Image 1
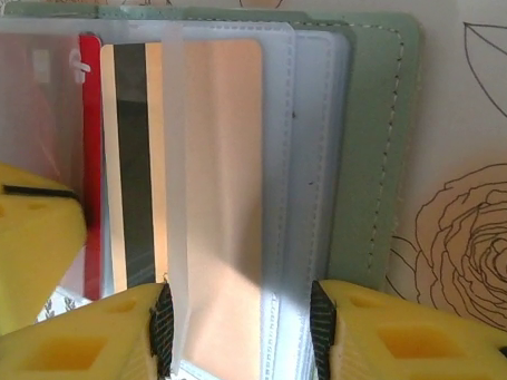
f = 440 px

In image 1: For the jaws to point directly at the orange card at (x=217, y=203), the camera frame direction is up.
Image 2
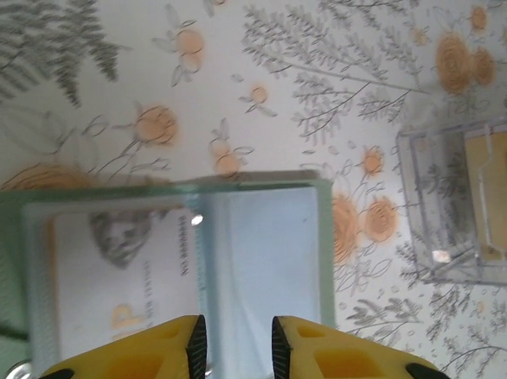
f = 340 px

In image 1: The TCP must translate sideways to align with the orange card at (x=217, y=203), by 0.006 m left.
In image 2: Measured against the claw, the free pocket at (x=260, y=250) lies right.
